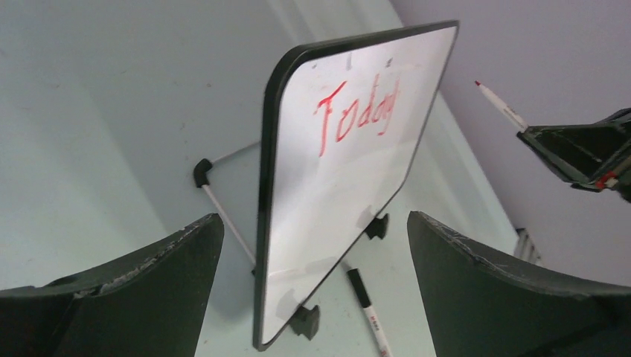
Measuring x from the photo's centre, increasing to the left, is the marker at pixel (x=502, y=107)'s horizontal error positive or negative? negative
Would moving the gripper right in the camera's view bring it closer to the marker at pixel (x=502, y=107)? yes
